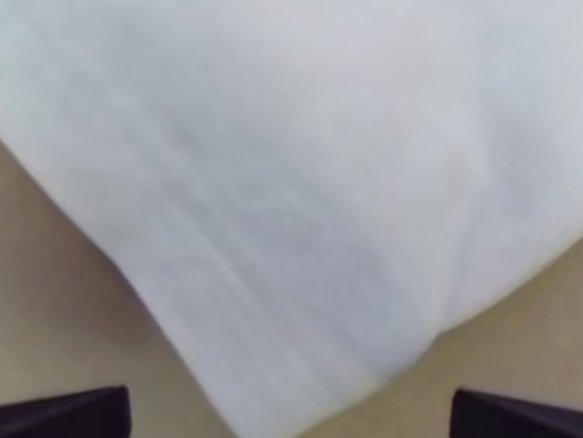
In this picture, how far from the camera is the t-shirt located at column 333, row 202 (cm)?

13.8 cm

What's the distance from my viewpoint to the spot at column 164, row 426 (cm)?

14.2 cm

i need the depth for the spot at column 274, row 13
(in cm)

12.7 cm

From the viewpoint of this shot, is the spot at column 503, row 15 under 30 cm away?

yes

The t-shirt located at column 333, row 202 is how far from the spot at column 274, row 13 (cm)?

4.4 cm

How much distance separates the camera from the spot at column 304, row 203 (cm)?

13.7 cm

